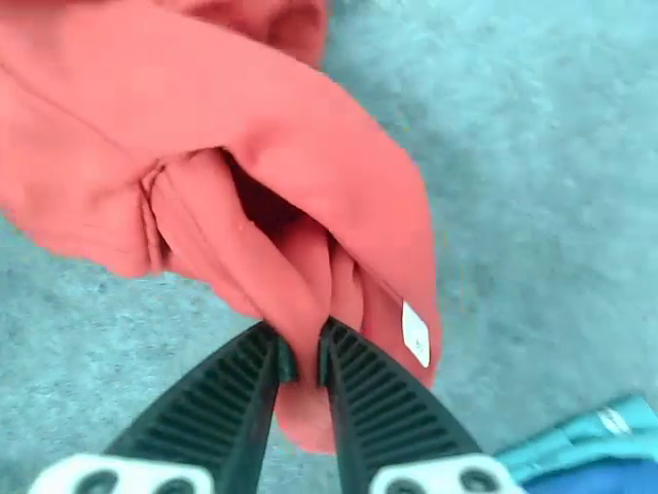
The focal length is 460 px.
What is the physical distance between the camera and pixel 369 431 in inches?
3.50

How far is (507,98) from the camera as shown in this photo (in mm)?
244

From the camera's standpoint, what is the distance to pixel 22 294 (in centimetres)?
23.6

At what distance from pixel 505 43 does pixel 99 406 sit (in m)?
0.289

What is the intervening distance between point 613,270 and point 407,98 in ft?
0.532

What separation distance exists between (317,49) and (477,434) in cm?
24.6

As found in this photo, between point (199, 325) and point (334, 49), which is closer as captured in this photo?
point (334, 49)

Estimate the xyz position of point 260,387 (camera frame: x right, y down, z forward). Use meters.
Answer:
(-0.017, 0.031, 0.102)

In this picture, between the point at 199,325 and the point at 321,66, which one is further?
the point at 199,325

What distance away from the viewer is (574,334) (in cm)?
28.6

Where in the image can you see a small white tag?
(414,332)

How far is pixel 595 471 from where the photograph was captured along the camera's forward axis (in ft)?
0.881

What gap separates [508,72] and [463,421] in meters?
0.206

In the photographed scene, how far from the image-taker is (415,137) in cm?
24.3

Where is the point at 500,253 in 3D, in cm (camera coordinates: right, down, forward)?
(9.2, 0.3, 26.6)

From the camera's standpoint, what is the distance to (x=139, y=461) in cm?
7.7

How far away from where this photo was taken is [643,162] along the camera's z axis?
263 mm
